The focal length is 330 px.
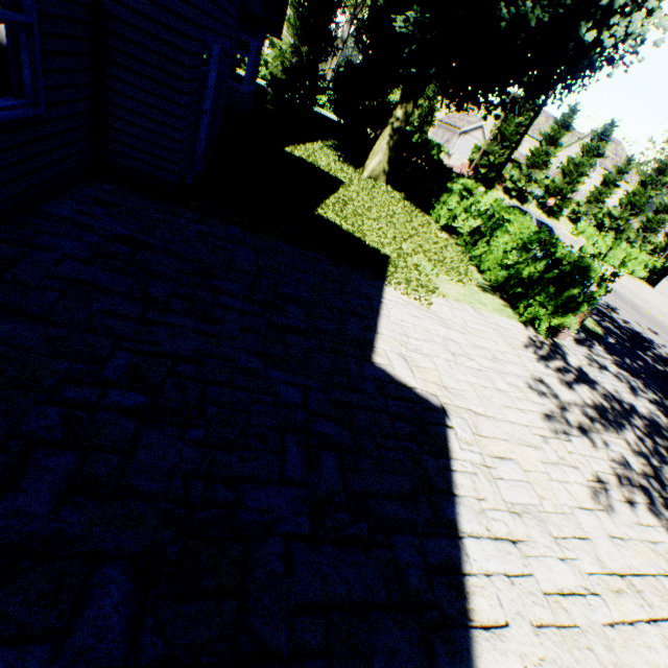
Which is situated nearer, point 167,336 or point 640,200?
point 167,336

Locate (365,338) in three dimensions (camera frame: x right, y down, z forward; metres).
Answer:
(0.45, 0.07, 4.69)

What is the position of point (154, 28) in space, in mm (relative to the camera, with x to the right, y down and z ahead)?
(-2389, -4074, 4457)

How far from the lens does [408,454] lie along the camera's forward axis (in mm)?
3361

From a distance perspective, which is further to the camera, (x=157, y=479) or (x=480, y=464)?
(x=480, y=464)

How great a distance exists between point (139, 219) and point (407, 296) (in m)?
4.56

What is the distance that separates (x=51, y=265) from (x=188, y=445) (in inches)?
98.2

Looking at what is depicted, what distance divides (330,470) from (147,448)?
1436mm

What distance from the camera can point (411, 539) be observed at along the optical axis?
2.69m

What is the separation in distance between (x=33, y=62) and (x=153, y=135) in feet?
5.84

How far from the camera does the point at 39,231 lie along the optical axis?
3.72 m

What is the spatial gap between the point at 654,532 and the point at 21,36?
8.71 meters

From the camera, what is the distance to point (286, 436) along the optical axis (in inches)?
116

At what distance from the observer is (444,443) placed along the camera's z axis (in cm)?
369

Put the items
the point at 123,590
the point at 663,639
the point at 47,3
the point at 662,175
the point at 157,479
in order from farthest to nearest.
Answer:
the point at 662,175
the point at 47,3
the point at 663,639
the point at 157,479
the point at 123,590

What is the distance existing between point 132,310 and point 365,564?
3.11 metres

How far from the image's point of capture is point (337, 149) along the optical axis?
16938 mm

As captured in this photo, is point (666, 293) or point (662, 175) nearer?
point (666, 293)

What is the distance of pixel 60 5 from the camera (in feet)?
12.0

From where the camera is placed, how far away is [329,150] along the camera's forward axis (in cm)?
1583

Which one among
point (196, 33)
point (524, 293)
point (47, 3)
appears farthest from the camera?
point (524, 293)

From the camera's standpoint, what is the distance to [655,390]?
7816 mm

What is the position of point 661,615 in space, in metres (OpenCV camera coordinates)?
(3.02, 2.59, 3.08)
